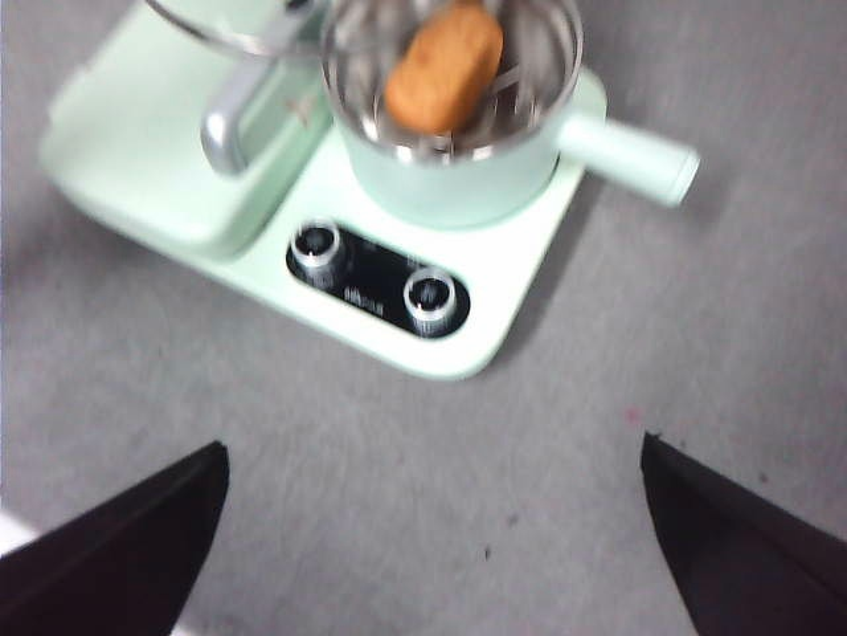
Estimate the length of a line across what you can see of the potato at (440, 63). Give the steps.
Actual size ≈ 5.5 cm
Edge pixels: (410, 44), (486, 93)
Apparent size = √((486 − 410)² + (93 − 44)²) = 90 px
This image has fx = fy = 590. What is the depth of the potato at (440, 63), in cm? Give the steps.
Distance = focal length × actual size / apparent size = 590 × 5.5 / 90 = 36.1 cm
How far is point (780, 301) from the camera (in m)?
0.43
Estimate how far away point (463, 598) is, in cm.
37.9
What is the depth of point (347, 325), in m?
0.40
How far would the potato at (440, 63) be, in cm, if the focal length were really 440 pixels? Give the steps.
Distance = focal length × actual size / apparent size = 440 × 5.5 / 90 = 26.9 cm
